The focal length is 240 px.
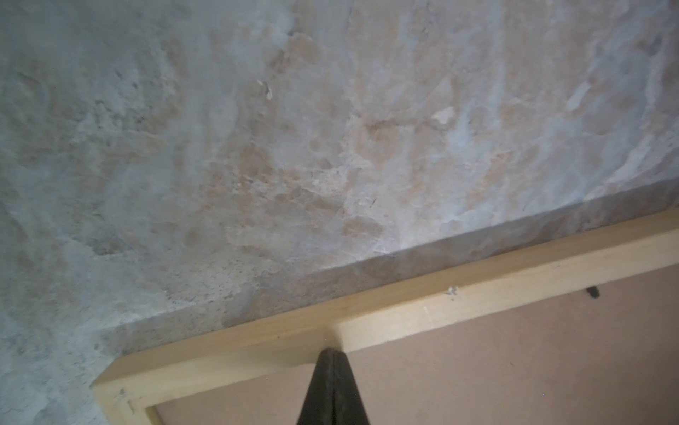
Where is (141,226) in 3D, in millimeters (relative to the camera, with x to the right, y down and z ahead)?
(-67, 1, 85)

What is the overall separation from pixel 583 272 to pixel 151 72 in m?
0.171

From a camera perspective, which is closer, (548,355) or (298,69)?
(298,69)

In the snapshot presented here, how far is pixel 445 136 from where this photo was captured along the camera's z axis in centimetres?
8.6

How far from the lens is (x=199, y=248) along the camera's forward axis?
89 millimetres

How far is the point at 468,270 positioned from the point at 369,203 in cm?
4.9

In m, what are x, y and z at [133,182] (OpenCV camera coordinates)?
(-0.067, -0.013, 0.081)

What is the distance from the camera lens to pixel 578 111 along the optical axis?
0.088 meters

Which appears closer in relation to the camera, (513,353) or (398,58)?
(398,58)

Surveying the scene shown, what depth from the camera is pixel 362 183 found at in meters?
0.088

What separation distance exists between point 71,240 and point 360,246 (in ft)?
0.341

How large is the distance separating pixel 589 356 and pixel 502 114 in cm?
12.8

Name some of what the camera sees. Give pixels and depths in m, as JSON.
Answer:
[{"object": "board", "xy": [515, 360], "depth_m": 0.121}]

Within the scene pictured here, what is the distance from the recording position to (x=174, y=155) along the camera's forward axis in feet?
0.263

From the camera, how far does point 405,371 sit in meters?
0.114

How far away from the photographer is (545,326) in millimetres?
115

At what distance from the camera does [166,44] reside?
0.236 feet

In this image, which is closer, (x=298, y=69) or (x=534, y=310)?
(x=298, y=69)
